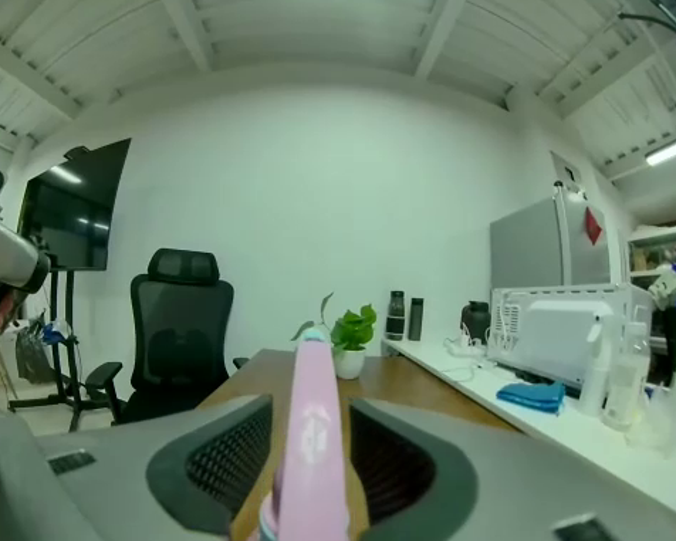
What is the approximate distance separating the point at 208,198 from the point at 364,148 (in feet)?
3.16

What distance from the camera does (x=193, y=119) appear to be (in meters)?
1.15

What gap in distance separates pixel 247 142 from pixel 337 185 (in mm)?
620

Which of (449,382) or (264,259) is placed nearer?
(449,382)

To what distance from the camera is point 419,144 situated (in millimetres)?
1271

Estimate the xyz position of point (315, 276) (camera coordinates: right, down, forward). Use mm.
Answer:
(-113, 29, 1106)

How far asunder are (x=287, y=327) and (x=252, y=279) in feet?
1.04

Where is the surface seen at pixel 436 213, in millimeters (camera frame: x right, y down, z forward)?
(578, -336, 1219)

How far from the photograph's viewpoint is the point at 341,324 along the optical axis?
1.919 feet

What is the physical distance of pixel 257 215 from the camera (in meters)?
1.11

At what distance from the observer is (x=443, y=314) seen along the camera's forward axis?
1.15m

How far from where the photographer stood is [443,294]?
1167 mm

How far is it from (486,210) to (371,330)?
1.24 m

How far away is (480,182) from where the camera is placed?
1286 mm

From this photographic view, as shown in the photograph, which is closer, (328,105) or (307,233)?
(307,233)

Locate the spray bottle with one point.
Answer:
(311, 504)

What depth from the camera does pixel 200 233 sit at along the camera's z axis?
1.07m

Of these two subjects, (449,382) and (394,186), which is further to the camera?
(394,186)
